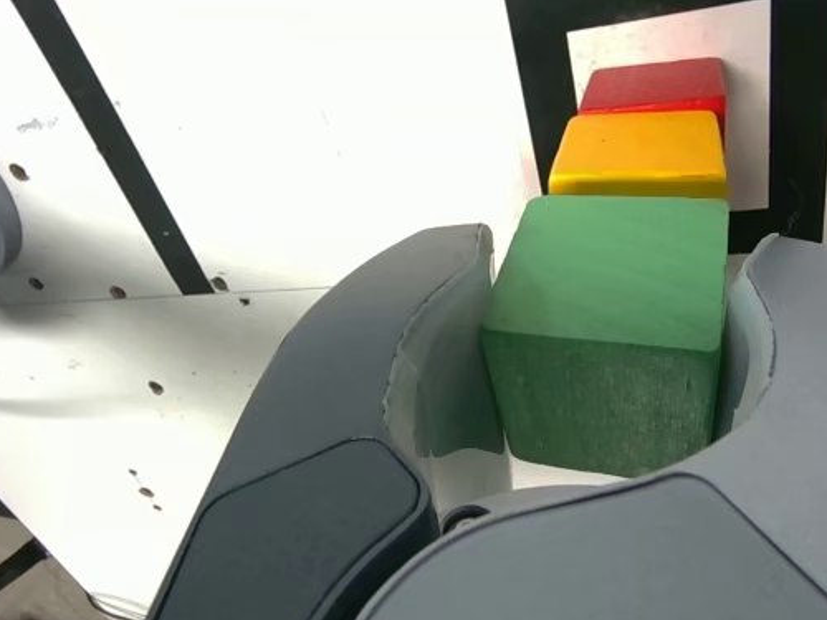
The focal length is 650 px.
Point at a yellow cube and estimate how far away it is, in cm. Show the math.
Position in the image: (640, 154)
Opposite edges: (560, 150), (722, 155)
Size in pixels = √((722 − 560)² + (155 − 150)²) = 162 px
Physical size ≈ 3.8 cm
Depth = focal length × physical size / size in pixels = 650 × 3.8 / 162 = 15.2 cm
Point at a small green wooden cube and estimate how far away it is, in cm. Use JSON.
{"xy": [604, 323], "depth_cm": 10.8}
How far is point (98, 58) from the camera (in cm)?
25.3
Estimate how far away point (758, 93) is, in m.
0.21
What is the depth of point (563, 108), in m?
0.22
